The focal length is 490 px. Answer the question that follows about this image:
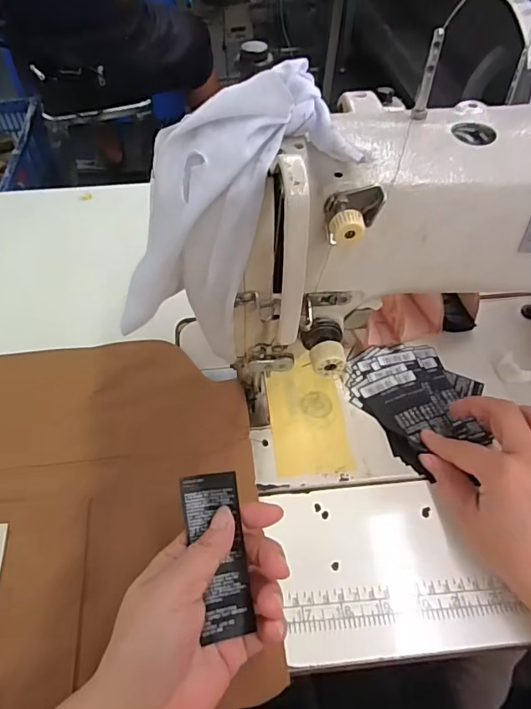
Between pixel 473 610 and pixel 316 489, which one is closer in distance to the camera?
pixel 473 610

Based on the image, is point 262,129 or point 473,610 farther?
point 473,610

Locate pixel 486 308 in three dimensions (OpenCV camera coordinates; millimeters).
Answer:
(228, -47, 512)

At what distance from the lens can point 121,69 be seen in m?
1.20

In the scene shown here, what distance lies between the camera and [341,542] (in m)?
0.34

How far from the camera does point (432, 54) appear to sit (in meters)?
0.24

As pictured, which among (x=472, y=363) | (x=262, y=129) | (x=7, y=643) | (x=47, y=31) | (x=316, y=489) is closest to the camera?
(x=262, y=129)

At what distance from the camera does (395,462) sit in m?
0.38

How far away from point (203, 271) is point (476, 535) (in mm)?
243

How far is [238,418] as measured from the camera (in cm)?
38.3

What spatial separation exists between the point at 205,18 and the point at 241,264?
1637mm

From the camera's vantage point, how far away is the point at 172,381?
1.324 ft

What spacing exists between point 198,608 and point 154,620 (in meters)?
0.03

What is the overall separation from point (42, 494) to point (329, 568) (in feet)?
0.70

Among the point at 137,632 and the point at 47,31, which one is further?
the point at 47,31

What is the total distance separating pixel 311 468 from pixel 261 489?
0.140ft

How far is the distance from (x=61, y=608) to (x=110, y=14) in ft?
4.19

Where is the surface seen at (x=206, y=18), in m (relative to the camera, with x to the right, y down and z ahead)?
(-0.186, -1.053, 1.530)

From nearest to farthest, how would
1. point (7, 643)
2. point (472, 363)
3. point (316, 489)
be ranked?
point (7, 643) < point (316, 489) < point (472, 363)

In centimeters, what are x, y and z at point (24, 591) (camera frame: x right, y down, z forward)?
(-15.7, 15.5, 30.9)

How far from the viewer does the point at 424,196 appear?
0.23m

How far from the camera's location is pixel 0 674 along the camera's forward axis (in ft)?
0.92

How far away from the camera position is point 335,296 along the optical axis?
10.87 inches
